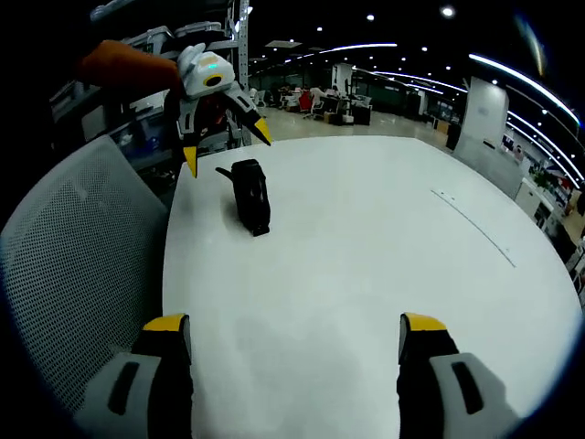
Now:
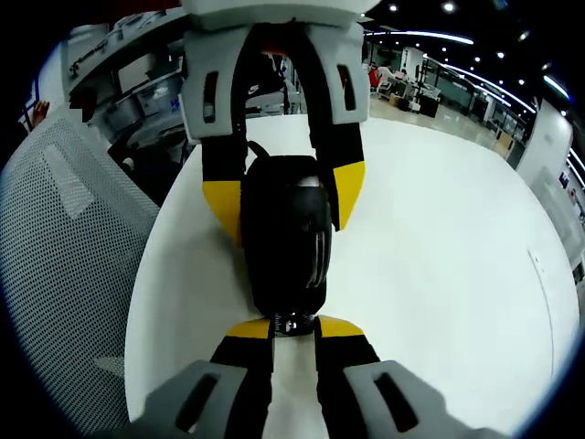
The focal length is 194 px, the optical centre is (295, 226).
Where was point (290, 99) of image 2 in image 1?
[234, 135]
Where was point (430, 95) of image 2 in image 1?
[362, 104]
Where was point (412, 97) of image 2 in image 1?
[345, 110]
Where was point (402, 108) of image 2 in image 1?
[337, 123]
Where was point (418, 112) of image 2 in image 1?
[352, 123]
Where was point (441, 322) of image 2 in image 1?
[343, 224]
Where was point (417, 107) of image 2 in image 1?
[350, 119]
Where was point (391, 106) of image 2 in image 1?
[327, 124]
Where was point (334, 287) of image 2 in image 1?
[276, 218]
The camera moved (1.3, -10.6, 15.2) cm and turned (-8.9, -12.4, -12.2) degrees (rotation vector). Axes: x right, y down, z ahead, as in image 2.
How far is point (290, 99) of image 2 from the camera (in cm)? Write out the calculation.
In image 1: (234, 135)
Lens distortion: too large to triangulate
Depth ≈ 77.5 cm
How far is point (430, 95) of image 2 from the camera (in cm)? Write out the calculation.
In image 1: (362, 104)
Lens distortion: too large to triangulate
Depth ≈ 305.9 cm
